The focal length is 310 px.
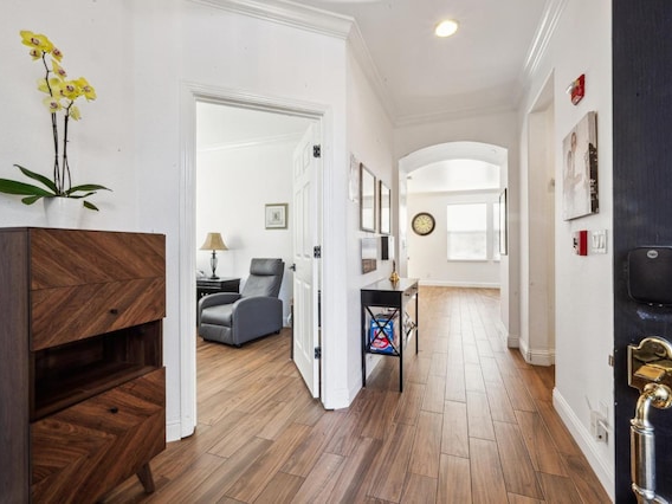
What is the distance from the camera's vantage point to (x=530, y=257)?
286 cm

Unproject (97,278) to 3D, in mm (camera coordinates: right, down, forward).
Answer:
(-892, 100, 1229)

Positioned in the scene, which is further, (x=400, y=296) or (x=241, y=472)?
(x=400, y=296)

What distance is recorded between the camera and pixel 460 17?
2169 mm

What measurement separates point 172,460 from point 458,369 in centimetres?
230

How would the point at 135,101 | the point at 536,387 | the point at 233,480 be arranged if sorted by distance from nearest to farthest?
the point at 233,480
the point at 135,101
the point at 536,387

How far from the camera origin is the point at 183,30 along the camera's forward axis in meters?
1.92

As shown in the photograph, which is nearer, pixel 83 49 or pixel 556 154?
pixel 83 49

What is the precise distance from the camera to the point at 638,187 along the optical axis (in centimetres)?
47

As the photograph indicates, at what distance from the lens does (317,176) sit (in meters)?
2.23

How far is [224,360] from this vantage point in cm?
322

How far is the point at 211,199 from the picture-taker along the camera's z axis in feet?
16.3

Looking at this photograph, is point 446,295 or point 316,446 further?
point 446,295

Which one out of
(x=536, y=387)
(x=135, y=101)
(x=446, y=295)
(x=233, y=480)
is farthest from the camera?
(x=446, y=295)

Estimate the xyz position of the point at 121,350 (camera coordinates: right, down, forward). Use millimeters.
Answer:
(-1050, 487, 1600)

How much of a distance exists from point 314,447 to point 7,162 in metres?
1.95

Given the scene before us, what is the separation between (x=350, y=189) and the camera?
2.33 m

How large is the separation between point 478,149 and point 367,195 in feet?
6.79

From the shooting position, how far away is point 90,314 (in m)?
1.21

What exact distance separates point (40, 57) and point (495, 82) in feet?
11.0

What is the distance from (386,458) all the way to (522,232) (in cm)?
260

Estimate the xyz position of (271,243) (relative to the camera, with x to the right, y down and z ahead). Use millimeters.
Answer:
(-927, -131, 4642)

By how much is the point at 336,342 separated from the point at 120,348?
4.06 ft
